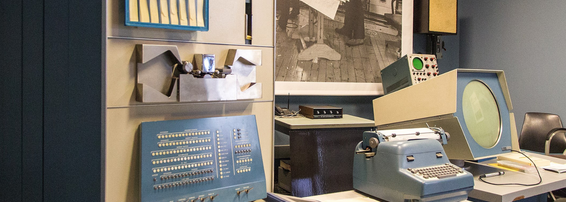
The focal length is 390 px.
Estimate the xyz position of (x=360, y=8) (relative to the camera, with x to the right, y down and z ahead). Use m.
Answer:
(0.67, -0.79, 3.32)

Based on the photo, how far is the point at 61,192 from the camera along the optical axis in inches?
40.9

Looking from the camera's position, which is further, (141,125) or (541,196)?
(541,196)

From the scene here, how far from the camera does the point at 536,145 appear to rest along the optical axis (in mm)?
3466

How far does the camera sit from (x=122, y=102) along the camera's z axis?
1.29 m

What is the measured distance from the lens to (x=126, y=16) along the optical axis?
1.26m

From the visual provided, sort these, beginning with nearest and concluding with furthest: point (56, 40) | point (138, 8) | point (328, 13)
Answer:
point (56, 40) < point (138, 8) < point (328, 13)

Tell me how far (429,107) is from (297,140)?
0.77m

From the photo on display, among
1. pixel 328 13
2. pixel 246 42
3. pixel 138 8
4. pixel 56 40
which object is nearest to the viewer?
pixel 56 40

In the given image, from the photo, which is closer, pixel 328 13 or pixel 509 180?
pixel 509 180

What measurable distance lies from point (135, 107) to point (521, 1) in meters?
4.03

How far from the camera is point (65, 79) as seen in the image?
102 centimetres

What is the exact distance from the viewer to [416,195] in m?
1.36

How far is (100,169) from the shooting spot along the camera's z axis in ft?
4.06

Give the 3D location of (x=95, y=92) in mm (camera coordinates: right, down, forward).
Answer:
(-540, -24, 1152)

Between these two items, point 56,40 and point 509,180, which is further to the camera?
point 509,180

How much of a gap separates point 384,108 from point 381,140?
669mm

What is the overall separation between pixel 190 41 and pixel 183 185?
0.49m

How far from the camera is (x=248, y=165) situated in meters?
1.45

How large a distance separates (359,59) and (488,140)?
157 cm

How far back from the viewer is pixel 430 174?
1415 mm

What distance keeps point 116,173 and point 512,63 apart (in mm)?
4050

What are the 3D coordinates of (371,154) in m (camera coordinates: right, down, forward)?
(0.35, 0.21, 1.53)
